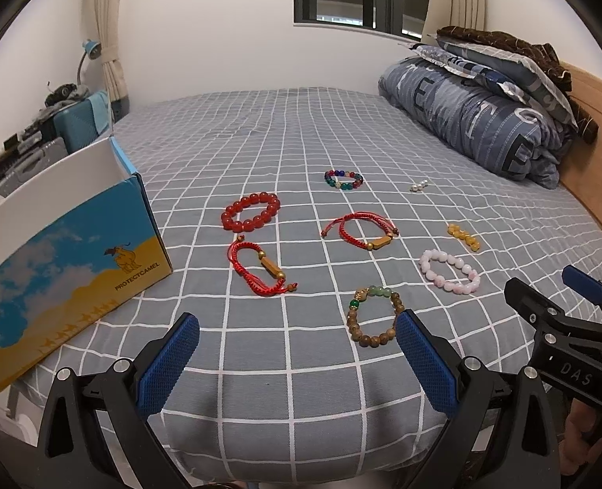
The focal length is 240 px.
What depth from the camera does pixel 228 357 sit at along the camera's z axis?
0.16 metres

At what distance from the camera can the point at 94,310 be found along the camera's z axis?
0.17m

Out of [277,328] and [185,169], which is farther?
[185,169]

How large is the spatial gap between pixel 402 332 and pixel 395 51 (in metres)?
1.41

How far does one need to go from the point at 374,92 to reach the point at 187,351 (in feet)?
4.59

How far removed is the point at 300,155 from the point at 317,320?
39.3cm

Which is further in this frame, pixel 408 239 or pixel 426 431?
pixel 408 239

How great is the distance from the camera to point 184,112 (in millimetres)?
868

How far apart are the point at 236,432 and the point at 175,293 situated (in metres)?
0.14

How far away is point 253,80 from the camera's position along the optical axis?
1.01 metres

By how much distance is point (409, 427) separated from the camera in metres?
0.12

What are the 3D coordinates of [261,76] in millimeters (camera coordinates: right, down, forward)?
(-195, -854, 1005)

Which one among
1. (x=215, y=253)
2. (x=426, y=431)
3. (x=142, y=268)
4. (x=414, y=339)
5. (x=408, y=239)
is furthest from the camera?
(x=408, y=239)

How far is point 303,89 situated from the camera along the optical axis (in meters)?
1.04

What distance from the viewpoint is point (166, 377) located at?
0.07m

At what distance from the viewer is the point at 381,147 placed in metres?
0.58

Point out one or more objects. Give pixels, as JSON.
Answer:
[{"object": "red bead bracelet", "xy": [251, 211]}, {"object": "lamp", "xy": [89, 53]}]

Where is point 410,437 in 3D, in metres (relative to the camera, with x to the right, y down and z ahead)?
(0.077, 0.132, 0.115)
